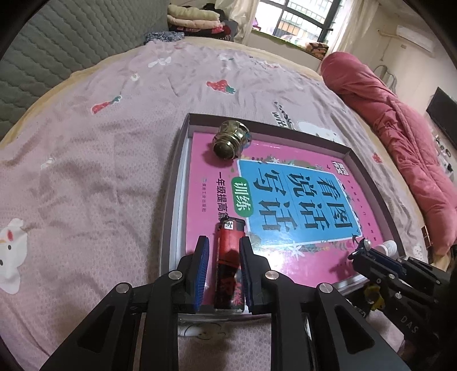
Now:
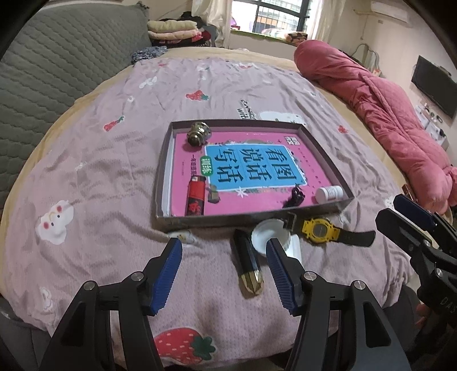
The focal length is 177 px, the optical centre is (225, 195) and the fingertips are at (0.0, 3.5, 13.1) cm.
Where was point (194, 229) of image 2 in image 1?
[229, 323]
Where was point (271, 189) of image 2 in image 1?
[330, 245]
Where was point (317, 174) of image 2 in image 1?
[369, 220]
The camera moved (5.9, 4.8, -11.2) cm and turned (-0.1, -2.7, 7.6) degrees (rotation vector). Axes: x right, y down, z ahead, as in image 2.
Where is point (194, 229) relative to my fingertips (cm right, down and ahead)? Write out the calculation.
Match in image 1: (229, 323)
Lens distortion: too large to triangulate
Depth: about 21.8 cm
Right of the camera = (x - centre x) * depth / focal length = (194 - 225) * 21.8 / 177 = -3.8 cm
Down from the camera = (y - centre y) * depth / focal length = (229 - 195) * 21.8 / 177 = 4.2 cm
Offset = (right, down, depth) - fingertips = (-3.8, 4.2, 21.8) - (0.0, 3.5, 13.1) = (-3.8, 0.7, 8.7) cm
If I closed now, would that point be between the fingertips? no
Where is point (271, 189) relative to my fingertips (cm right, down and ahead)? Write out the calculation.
Match in image 1: (330, 245)
Lens distortion: too large to triangulate
Depth: about 27.3 cm
Right of the camera: about 7.3 cm
Down from the camera: about -0.9 cm
Offset = (right, down, depth) - fingertips = (7.3, -0.9, 27.3) - (0.0, 3.5, 13.1) = (7.3, -4.4, 14.2) cm
If I closed now, would that point be between the fingertips? no
